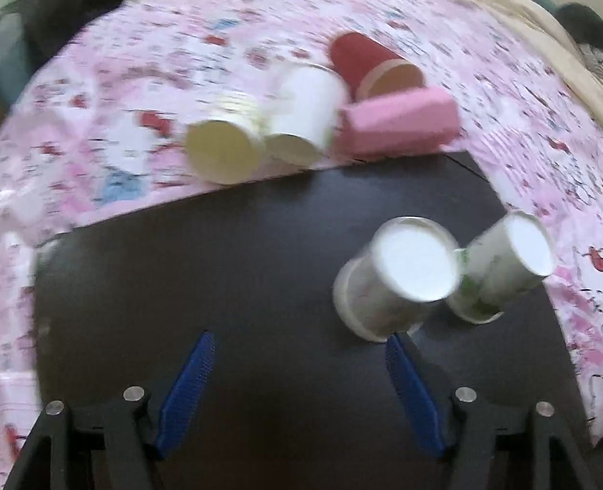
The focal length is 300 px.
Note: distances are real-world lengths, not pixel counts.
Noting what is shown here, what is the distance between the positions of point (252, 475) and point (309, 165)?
0.859ft

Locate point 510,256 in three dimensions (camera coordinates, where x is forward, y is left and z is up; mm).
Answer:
(157, -134, -6)

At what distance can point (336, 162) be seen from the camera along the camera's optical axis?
28.3 centimetres

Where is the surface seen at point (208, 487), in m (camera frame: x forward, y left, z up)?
(0.147, 0.064, -0.166)

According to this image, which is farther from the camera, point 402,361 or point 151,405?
point 402,361

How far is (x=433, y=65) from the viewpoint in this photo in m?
0.378

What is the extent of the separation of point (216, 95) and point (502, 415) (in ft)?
1.278

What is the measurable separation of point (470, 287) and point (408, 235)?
81mm

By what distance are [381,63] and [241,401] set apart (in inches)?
13.22

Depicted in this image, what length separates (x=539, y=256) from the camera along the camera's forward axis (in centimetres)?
15.4

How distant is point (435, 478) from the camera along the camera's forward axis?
156 mm

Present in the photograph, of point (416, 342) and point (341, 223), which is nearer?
point (416, 342)

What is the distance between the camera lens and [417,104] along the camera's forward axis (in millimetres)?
256

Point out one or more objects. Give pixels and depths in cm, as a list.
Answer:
- pink box [399,122]: 25.8 cm
- white cup [301,117]: 23.7 cm
- red cup [370,63]: 27.5 cm
- yellow cup [225,148]: 23.3 cm

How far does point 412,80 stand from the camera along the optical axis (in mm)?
272

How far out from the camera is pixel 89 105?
0.304m

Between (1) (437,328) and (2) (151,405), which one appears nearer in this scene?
(2) (151,405)

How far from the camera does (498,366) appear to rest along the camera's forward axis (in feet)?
0.650
